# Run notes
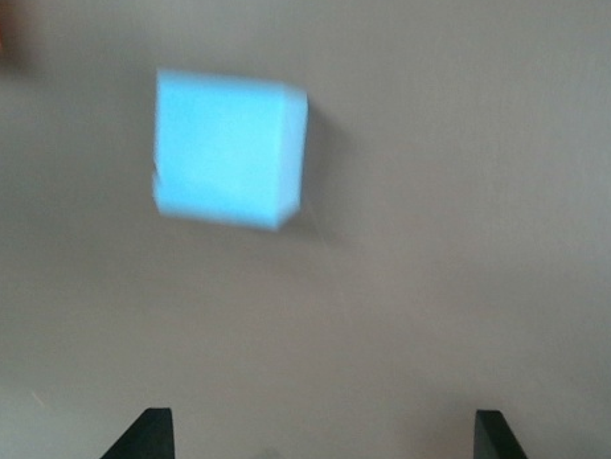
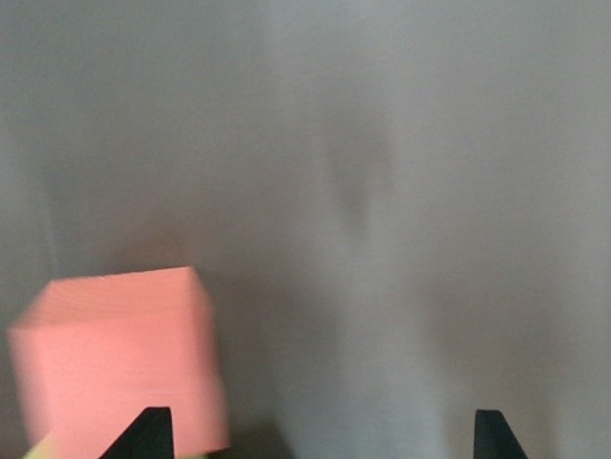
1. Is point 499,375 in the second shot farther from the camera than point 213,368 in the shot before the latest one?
no
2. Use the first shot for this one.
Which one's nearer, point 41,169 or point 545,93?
point 545,93
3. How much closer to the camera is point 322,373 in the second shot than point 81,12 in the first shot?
43 millimetres
